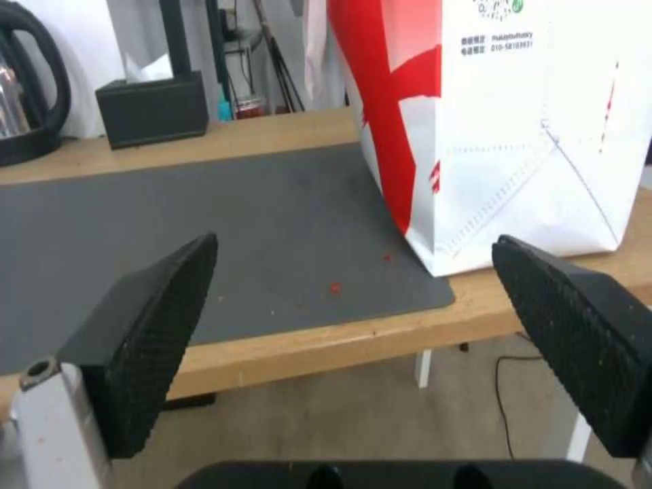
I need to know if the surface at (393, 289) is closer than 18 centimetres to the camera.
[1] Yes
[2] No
[2] No
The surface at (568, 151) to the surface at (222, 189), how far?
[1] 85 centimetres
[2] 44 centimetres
[2] 44 centimetres
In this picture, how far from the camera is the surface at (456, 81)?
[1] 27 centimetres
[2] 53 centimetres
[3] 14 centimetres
[1] 27 centimetres
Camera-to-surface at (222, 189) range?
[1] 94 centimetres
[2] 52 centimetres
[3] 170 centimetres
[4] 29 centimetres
[2] 52 centimetres
